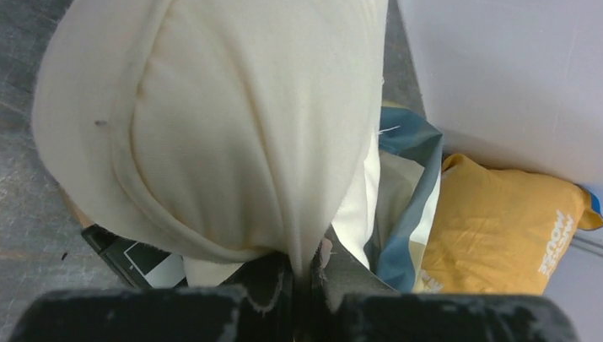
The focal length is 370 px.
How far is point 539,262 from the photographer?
674mm

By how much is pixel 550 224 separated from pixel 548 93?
25.7cm

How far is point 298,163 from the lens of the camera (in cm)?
10.9

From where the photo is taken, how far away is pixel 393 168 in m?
0.388

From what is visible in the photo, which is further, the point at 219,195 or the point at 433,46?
the point at 433,46

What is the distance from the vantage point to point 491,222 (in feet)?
2.271

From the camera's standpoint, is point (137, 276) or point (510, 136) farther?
point (510, 136)

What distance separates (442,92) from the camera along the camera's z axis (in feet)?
2.363

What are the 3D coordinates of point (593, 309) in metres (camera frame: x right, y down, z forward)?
(0.650, 0.308, 0.788)

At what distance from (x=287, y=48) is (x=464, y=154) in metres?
0.840

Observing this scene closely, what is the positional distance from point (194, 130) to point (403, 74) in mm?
601

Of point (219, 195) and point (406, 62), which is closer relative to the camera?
point (219, 195)

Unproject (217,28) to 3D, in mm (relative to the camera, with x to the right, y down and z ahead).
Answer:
(-24, -41, 105)

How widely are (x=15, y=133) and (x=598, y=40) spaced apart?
0.646m

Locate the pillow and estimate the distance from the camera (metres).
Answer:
(223,115), 0.105 metres

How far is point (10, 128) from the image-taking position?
10.17 inches

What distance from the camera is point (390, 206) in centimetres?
38.4

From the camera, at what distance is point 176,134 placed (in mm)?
106
